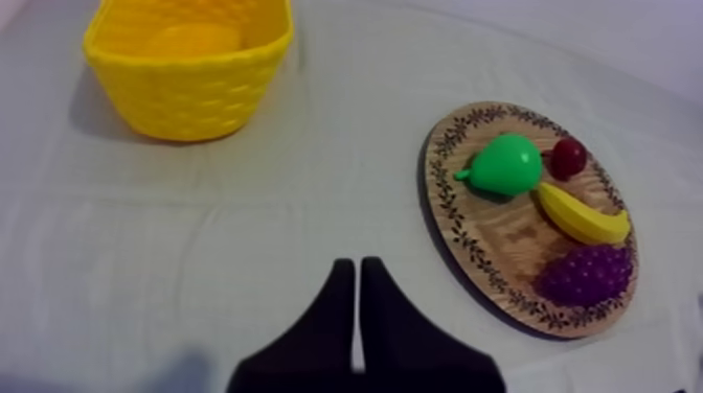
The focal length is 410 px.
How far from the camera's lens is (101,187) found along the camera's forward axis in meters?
0.335

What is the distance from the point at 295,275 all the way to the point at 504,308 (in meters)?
0.197

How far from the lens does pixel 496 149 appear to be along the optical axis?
1.364 ft

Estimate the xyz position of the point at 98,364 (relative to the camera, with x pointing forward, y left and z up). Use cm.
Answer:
(25.2, 19.7, -12.9)

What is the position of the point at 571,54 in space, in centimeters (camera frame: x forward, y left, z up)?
(75.2, -48.5, 31.8)

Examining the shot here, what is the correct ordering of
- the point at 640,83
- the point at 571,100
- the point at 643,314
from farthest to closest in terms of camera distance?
the point at 640,83, the point at 571,100, the point at 643,314

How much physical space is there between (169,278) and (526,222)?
377 mm

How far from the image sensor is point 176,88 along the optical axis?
304mm

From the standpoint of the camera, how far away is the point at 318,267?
349 millimetres

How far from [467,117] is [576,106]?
291 millimetres

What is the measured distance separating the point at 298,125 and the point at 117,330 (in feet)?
0.919

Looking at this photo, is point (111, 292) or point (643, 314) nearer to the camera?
point (111, 292)

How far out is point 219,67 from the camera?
29.9 cm

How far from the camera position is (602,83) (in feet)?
2.366

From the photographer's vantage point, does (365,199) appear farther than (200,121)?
Yes

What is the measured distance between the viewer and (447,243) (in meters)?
0.380

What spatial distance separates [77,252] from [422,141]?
38.4 centimetres

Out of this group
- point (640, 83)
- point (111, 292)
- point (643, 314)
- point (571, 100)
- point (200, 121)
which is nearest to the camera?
point (111, 292)

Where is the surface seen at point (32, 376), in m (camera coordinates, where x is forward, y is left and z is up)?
(0.226, 0.256, -0.143)

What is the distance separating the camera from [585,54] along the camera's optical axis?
76.7cm

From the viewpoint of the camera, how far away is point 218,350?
0.287 metres

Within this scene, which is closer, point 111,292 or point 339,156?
point 111,292

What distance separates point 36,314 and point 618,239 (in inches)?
24.50
